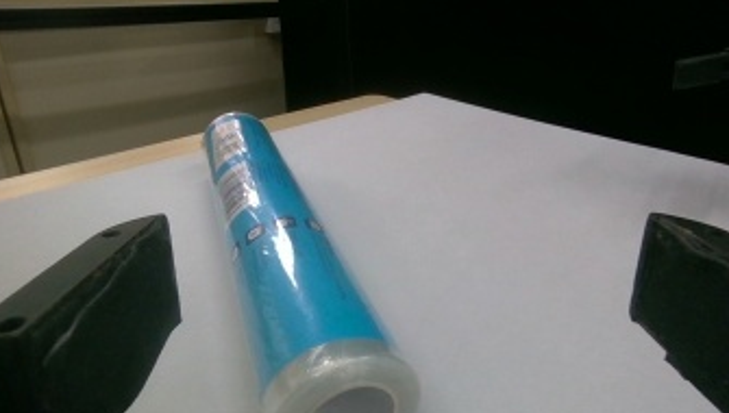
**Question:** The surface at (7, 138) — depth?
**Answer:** Looks like 1.291 meters.

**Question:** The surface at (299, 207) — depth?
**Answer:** Looks like 0.261 meters.

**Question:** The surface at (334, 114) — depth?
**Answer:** Looks like 0.697 meters.

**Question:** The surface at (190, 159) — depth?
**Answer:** Looks like 0.454 meters.

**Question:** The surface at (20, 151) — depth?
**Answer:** Looks like 1.333 meters.

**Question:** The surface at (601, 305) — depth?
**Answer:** Looks like 0.294 meters.

